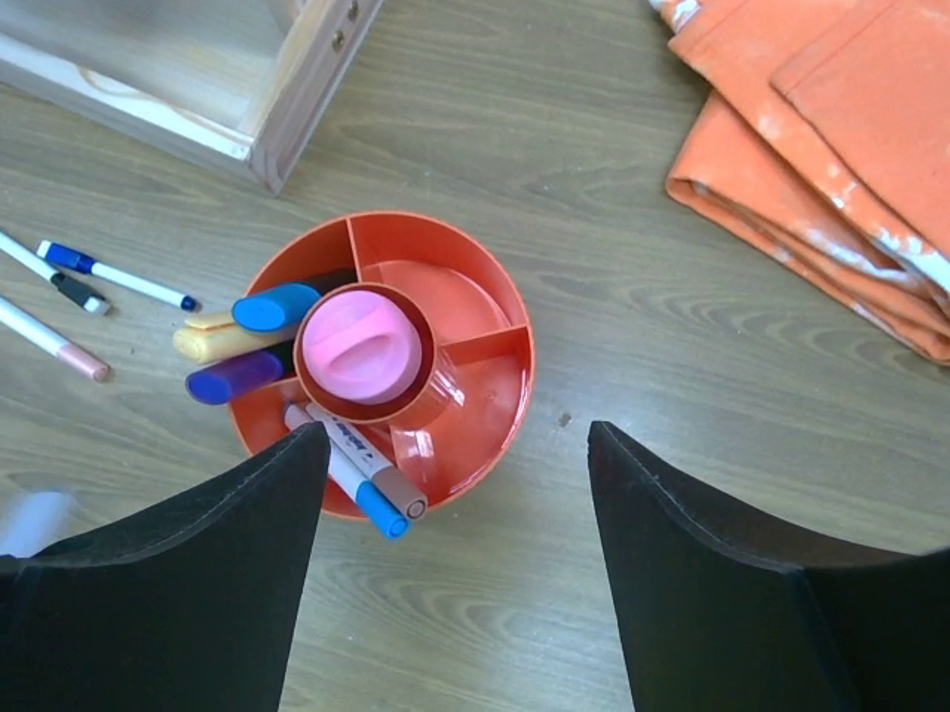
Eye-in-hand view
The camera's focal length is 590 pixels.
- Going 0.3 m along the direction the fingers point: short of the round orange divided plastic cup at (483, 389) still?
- no
